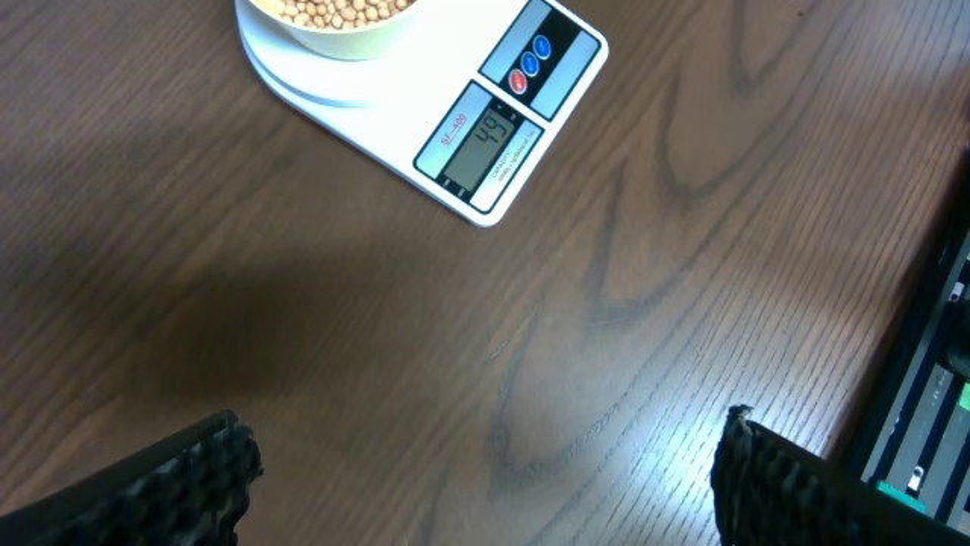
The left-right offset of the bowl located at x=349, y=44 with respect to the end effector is 0.071 metres left.
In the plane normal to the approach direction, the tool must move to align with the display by 0.004 metres left and 0.010 metres up.
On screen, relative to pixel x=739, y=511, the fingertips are higher.
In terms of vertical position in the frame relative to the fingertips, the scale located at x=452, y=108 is further up.
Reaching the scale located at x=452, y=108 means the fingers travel 0.022 metres left, 0.031 metres up and 0.244 metres forward.
